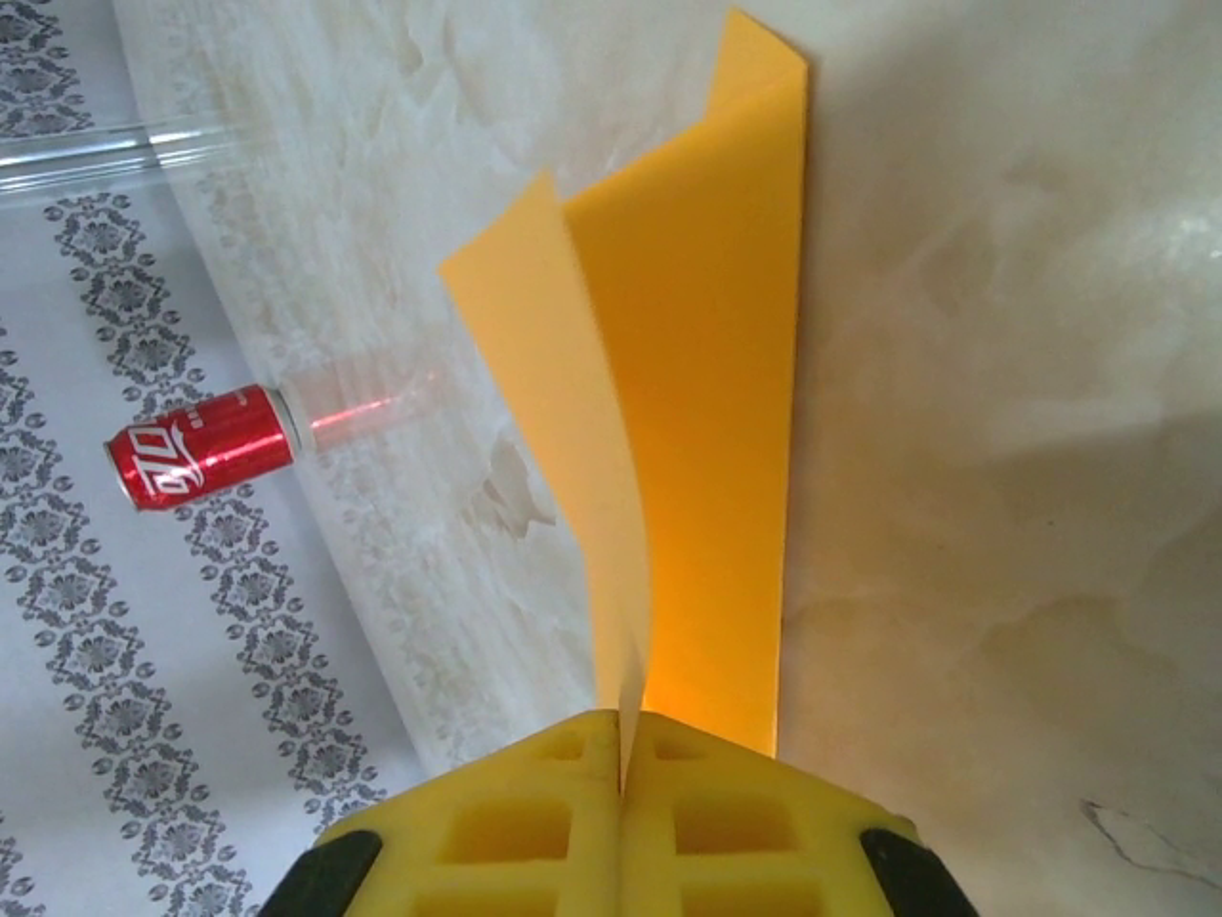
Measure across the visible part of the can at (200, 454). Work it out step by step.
Real span ≈ 6.3 cm
Edges: (183, 407), (215, 492)
Apparent span = √((215 - 183)² + (492 - 407)²) = 91 px
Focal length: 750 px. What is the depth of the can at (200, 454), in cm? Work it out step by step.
Distance from the camera = focal length × real span / apparent span = 750 × 6.3 / 91 = 51.9 cm
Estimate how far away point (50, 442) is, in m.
0.645
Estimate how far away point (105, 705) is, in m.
0.636
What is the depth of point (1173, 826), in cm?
8.0
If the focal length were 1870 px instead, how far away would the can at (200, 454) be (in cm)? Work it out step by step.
Distance from the camera = focal length × real span / apparent span = 1870 × 6.3 / 91 = 129.5 cm
